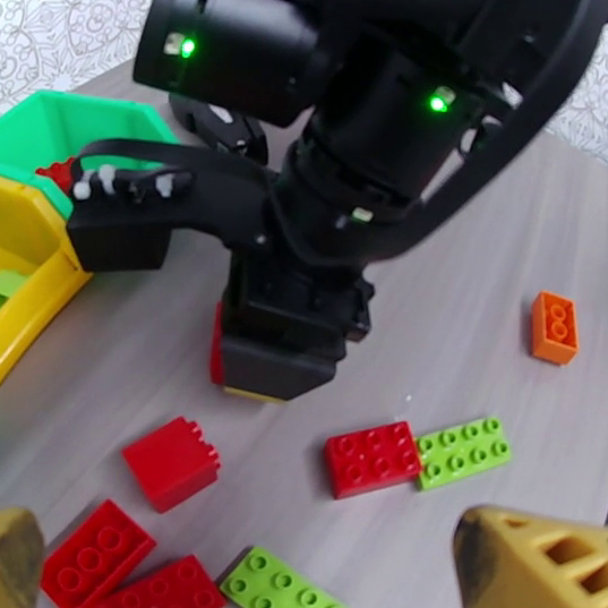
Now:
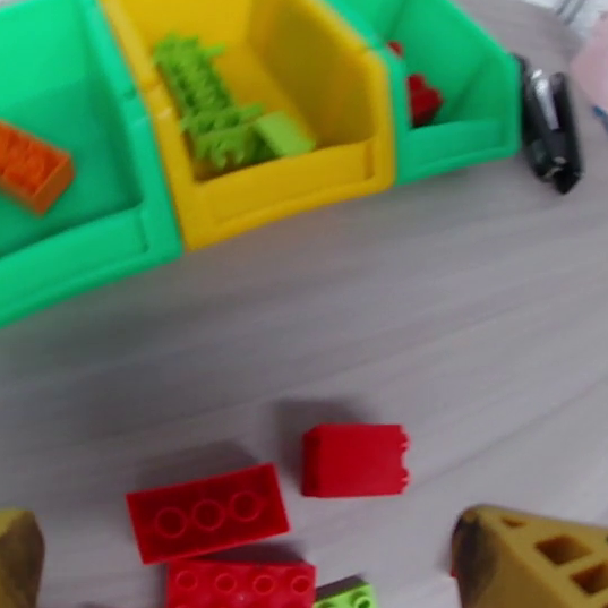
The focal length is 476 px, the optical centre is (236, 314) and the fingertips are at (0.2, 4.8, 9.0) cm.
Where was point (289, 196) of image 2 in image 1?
[26, 320]
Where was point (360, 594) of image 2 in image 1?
[251, 557]
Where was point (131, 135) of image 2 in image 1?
out of view
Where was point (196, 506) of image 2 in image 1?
[79, 558]
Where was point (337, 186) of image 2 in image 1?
[55, 292]
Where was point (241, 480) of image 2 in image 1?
[96, 521]
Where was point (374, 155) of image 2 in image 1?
[67, 254]
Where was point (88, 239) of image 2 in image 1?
out of view
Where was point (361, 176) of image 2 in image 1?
[70, 273]
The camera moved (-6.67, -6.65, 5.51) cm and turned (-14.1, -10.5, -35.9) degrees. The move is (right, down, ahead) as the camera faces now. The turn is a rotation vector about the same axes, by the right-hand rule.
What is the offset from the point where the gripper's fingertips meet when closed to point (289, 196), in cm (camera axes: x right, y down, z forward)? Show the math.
In image 1: (26, 320)
Lens distortion: too large to triangulate
Depth by eye ≈ 22.2 cm
Right of the camera = (x − centre x) × depth ÷ focal length = (289 − 236) × 22.2 ÷ 476 = 2.5 cm
Down from the camera = (y − centre y) × depth ÷ focal length = (196 − 314) × 22.2 ÷ 476 = -5.5 cm
Offset = (right, down, depth) − fingertips = (2.5, -5.5, 22.2) − (0.2, 4.8, 9.0) = (2.3, -10.3, 13.2) cm
Is that point where the fingertips would close? no
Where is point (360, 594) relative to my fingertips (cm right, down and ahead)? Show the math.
In image 1: (251, 557)
Lens distortion: too large to triangulate
Depth by eye ≈ 18.4 cm
Right of the camera ≈ 5.7 cm
Down from the camera ≈ 13.0 cm
Offset = (right, down, depth) − fingertips = (5.7, 13.0, 18.4) − (0.2, 4.8, 9.0) = (5.5, 8.2, 9.4) cm
Is that point where the fingertips would close? no
